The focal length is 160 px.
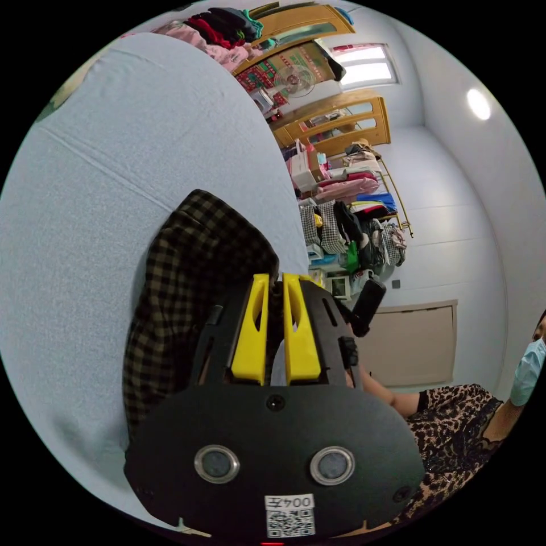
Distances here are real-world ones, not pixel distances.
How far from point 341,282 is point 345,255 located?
1.365ft

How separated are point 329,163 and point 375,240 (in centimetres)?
169.0

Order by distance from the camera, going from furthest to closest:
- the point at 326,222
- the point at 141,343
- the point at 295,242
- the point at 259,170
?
the point at 326,222 > the point at 295,242 > the point at 259,170 > the point at 141,343

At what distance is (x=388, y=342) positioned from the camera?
1.778m

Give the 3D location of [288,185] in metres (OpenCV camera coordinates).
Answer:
(0.055, -0.368, 0.571)

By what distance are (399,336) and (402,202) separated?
2087 mm

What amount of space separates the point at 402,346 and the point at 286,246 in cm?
228.2

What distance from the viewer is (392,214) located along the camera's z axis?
1706mm

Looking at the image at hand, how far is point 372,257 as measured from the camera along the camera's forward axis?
1.681 meters

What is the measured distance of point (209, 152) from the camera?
0.259m

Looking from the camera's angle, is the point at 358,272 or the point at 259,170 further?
the point at 358,272

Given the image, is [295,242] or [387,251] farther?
[387,251]

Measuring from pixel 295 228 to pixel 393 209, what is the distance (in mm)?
2000

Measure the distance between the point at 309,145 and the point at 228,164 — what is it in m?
2.911

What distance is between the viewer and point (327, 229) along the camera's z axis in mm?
1511

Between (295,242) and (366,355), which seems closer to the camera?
(295,242)

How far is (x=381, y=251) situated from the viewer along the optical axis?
5.377ft

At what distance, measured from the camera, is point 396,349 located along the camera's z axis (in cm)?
168.3

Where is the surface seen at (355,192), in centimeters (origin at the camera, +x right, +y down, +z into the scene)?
(118.7, -125.8, 198.3)

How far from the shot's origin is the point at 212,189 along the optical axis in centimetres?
27.1

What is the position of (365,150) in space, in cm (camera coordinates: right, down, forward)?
(155.4, -217.8, 194.4)

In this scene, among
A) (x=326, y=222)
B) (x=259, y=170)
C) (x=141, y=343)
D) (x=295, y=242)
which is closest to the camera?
(x=141, y=343)

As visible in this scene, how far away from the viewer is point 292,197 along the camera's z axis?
587mm
